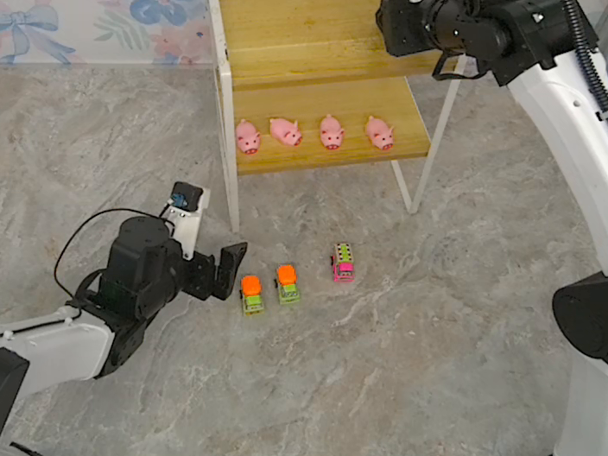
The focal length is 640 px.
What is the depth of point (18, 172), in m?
1.083
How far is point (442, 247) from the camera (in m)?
0.994
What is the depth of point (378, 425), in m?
0.833
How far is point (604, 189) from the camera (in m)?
0.504
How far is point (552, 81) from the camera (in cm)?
51.8
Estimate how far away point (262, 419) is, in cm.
83.6
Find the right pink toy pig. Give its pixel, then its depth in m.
(379, 133), 0.897 m
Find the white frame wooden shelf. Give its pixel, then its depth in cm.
(309, 82), 76.8 cm
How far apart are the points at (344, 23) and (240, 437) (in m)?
0.542
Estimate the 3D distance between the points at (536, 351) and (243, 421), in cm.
41.3
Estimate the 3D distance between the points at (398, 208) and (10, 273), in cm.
60.9
